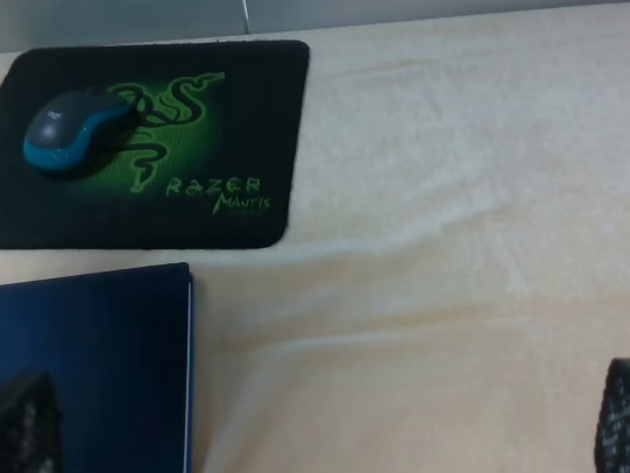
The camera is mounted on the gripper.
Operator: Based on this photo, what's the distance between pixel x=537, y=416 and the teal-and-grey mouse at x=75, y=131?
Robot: roughly 39.2 cm
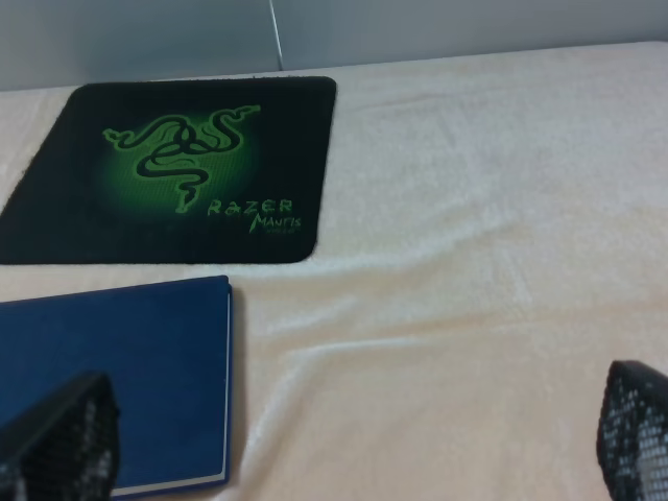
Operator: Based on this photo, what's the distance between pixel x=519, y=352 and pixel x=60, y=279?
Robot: roughly 35.2 cm
